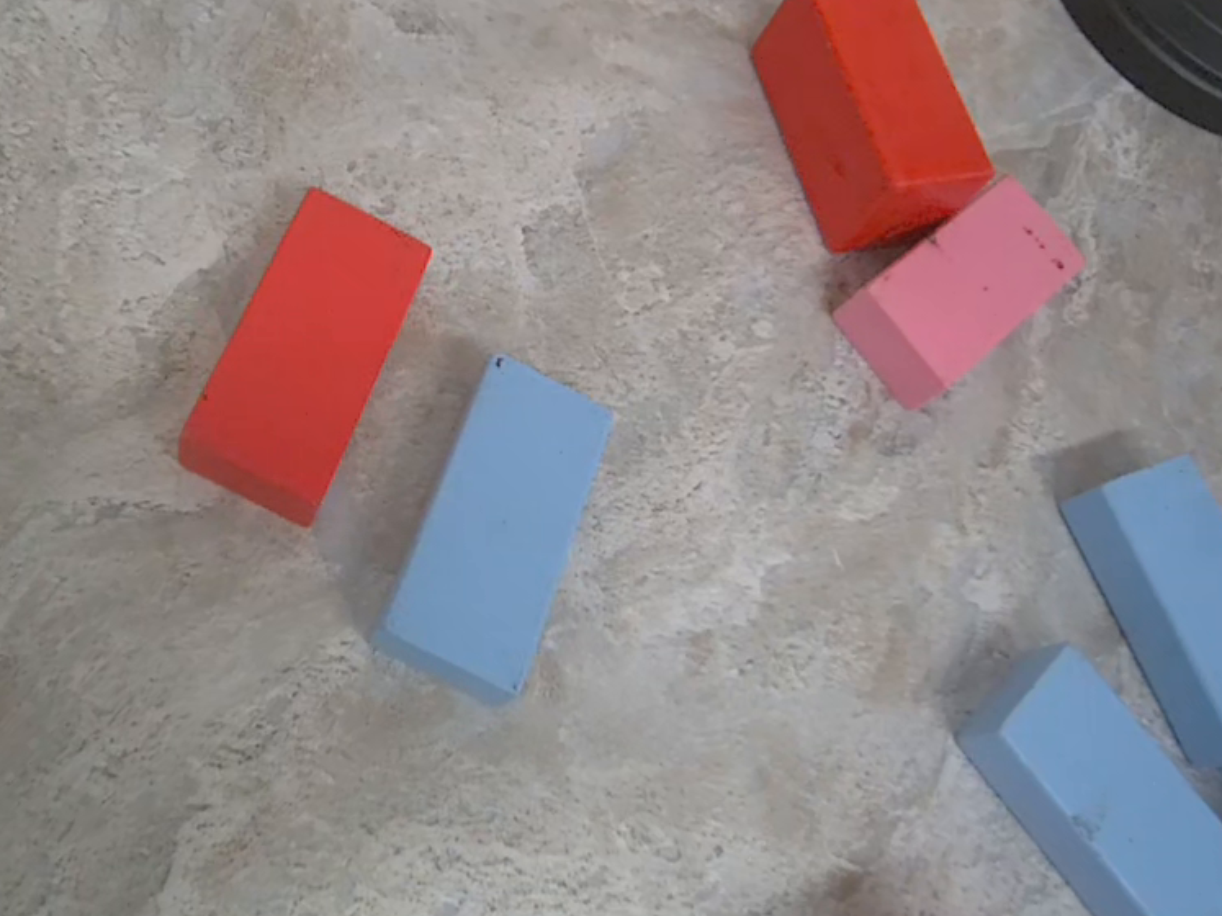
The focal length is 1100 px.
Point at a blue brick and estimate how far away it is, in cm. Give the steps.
Location: (1083, 774)
Endpoints: (1062, 875), (1183, 777)
Size in pixels = √((1183 - 1062)² + (875 - 777)²) = 156 px
Physical size ≈ 3.1 cm
Distance = focal length · physical size / size in pixels = 1100 · 3.1 / 156 = 21.9 cm
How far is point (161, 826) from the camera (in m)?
0.188
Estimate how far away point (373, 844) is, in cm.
19.4
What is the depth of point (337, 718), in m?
0.201
